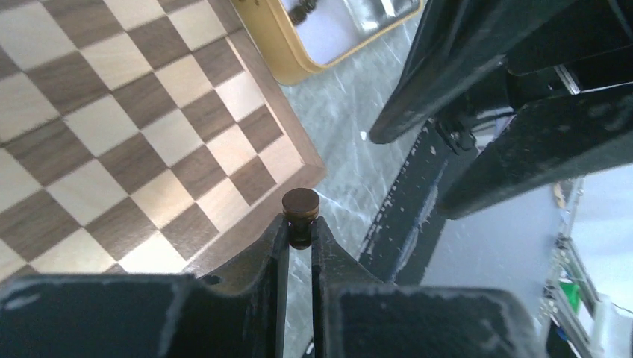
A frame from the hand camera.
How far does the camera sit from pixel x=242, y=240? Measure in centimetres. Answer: 25 cm
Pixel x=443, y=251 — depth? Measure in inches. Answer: 18 in
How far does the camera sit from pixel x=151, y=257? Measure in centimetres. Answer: 22 cm
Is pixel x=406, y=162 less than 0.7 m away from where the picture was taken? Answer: yes
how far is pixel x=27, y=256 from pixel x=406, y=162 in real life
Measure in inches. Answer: 14 in
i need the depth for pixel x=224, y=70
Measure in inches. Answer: 10 in
